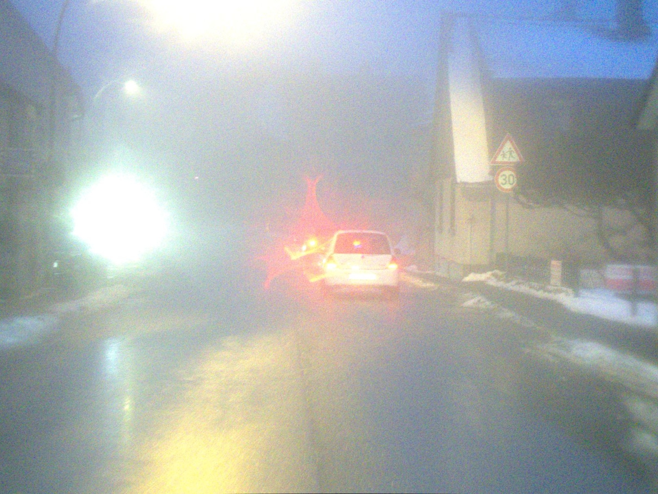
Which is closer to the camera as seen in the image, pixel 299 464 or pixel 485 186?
pixel 299 464

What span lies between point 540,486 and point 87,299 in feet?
57.6

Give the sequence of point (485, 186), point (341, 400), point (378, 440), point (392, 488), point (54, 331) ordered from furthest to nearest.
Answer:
point (485, 186), point (54, 331), point (341, 400), point (378, 440), point (392, 488)

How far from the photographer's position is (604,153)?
28974mm

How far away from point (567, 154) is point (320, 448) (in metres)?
24.1

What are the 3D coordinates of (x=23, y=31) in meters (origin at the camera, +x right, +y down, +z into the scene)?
(-9.27, -6.47, 42.73)

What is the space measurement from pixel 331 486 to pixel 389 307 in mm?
20131

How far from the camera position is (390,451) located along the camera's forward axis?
9.50 metres

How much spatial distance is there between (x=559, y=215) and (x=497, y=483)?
93.2 feet

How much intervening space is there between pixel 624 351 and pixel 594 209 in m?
14.8

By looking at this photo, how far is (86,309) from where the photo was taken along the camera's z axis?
2270 centimetres

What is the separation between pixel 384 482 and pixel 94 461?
1.82 m

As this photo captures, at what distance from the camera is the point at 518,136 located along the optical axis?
107ft

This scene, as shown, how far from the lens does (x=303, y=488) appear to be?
811 centimetres

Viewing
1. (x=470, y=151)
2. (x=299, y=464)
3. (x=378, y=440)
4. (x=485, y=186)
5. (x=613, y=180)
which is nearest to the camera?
(x=299, y=464)

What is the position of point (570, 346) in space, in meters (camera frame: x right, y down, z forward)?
(3.09, 1.26, 18.03)

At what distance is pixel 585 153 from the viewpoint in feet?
99.2

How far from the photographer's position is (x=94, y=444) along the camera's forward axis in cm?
945

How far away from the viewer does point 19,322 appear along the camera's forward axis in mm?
18477

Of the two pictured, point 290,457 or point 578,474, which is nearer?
point 578,474

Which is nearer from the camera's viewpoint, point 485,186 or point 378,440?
point 378,440

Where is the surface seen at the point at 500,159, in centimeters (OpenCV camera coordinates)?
(399, -201, 3275)

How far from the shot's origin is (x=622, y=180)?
2886 centimetres
